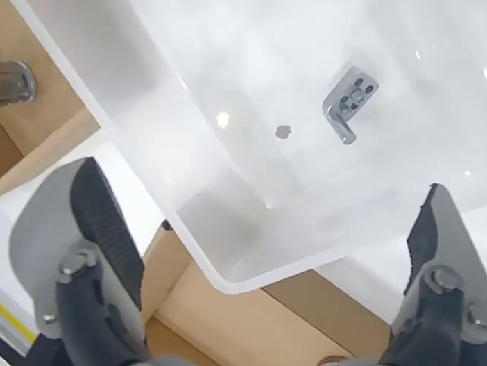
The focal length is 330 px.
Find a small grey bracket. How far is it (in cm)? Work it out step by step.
Pixel: (356, 87)
Edges: (335, 130), (361, 70)
Size in pixels = √((361 - 335)² + (130 - 70)²) = 65 px
Physical size ≈ 4.6 cm
Depth = focal length × physical size / size in pixels = 330 × 4.6 / 65 = 23.4 cm
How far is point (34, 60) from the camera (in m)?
0.367
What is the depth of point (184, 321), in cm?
38.6
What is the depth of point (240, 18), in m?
0.244
